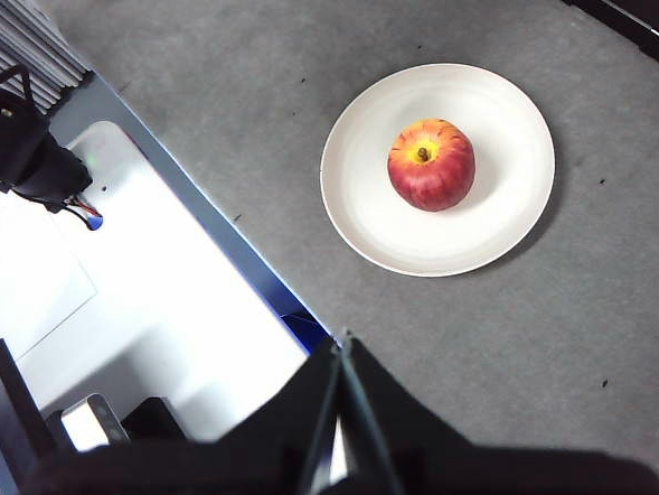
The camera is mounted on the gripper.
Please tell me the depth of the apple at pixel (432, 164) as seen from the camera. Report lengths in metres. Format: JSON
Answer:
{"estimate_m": 0.391}
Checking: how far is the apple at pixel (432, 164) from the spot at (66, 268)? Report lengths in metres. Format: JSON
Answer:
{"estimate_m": 0.382}
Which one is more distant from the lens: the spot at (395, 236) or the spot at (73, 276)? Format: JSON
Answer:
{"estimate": "spot at (73, 276)"}
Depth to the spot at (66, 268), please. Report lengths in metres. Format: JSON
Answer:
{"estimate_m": 0.525}
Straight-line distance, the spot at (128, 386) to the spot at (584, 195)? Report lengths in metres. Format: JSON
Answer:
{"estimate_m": 0.437}
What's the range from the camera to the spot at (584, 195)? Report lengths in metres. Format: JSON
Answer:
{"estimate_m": 0.420}
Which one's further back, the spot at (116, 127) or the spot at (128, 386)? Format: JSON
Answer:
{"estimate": "spot at (116, 127)"}
